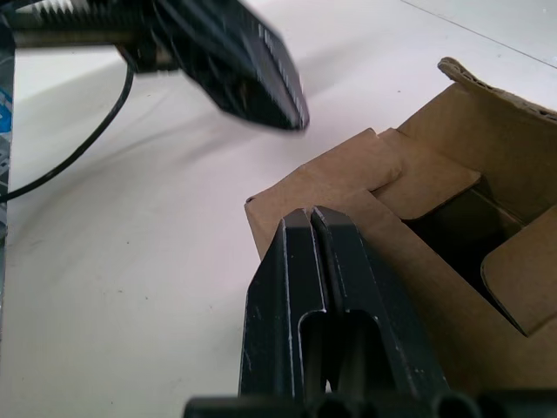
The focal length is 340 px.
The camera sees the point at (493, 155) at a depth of 10.5 cm.
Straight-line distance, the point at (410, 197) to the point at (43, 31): 13.4 cm.
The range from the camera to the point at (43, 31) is 11.2 cm.
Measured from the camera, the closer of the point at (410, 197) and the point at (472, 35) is the point at (410, 197).
